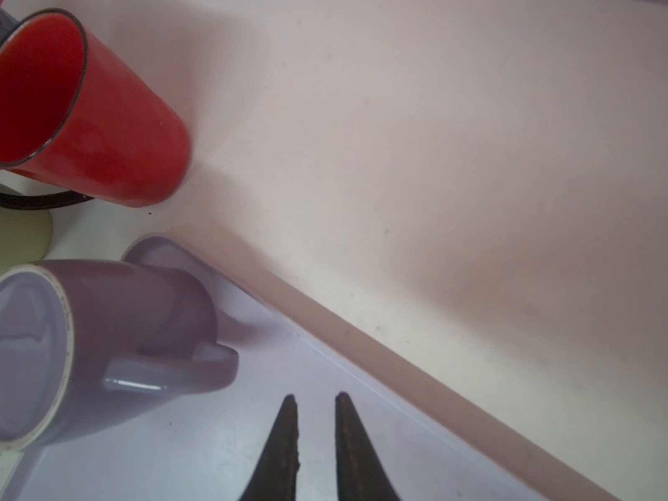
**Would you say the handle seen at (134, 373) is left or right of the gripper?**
left

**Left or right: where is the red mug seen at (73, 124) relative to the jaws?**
left

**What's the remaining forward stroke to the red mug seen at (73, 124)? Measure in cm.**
9.7 centimeters

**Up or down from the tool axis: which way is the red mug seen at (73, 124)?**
up

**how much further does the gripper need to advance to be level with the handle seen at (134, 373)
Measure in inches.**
1.1 inches

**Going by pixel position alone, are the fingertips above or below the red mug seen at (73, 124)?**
below

